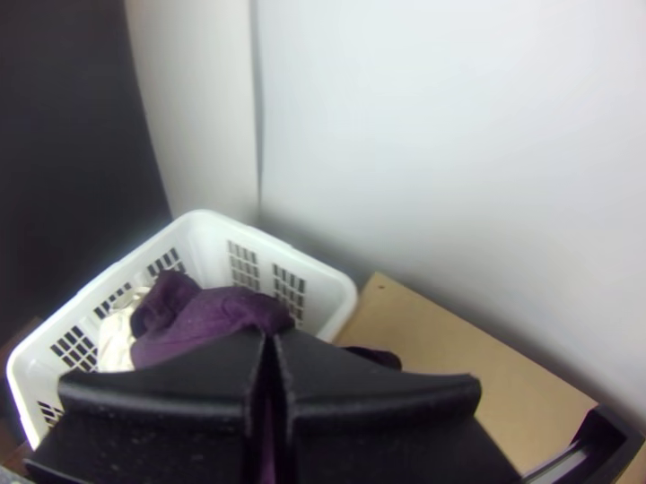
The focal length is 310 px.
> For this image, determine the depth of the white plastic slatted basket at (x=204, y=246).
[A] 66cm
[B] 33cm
[A] 66cm
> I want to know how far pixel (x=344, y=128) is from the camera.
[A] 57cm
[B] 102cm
[A] 57cm
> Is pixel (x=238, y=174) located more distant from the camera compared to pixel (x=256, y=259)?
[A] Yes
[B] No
[A] Yes
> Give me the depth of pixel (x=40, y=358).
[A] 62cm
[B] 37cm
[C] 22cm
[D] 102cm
[B] 37cm
